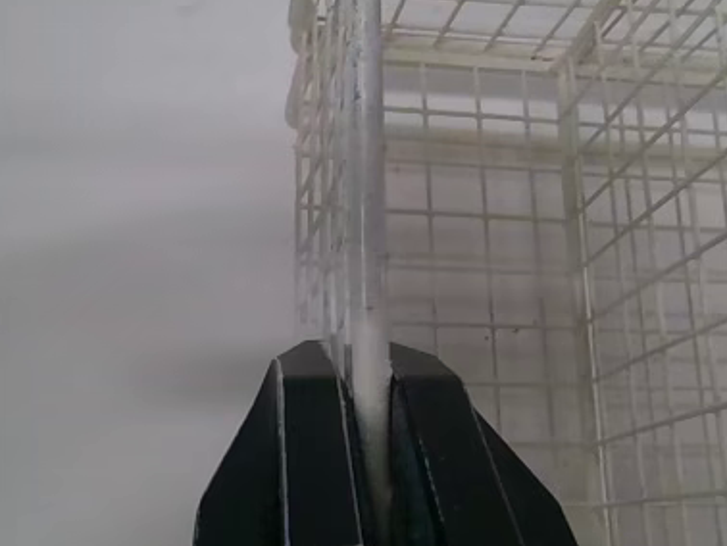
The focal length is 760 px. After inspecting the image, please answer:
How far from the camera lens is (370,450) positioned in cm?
7.4

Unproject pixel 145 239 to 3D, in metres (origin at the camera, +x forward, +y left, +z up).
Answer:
(0.185, 0.055, 0.009)

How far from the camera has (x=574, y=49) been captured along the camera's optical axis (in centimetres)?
22.6

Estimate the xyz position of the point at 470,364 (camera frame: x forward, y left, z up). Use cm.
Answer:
(19.4, -2.7, -2.4)

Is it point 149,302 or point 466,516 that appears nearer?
point 466,516

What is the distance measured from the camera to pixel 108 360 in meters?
0.17

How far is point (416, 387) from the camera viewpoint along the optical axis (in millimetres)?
76

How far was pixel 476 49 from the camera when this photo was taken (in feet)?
0.73

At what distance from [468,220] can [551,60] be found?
0.183 ft

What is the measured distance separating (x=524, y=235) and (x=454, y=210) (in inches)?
0.78

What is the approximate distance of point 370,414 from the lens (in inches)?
2.99

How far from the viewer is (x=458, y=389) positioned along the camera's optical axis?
77 millimetres

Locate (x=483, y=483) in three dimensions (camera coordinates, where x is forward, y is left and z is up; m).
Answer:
(0.067, -0.011, -0.019)

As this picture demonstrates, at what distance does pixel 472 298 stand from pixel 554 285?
2.2 centimetres

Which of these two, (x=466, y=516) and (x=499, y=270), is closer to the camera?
(x=466, y=516)

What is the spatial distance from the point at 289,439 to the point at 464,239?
5.72 inches

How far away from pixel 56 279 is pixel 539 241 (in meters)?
0.13

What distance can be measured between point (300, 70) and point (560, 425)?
106 millimetres

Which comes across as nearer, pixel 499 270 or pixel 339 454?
pixel 339 454

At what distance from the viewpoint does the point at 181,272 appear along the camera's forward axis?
18.3cm

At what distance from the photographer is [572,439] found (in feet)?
0.59
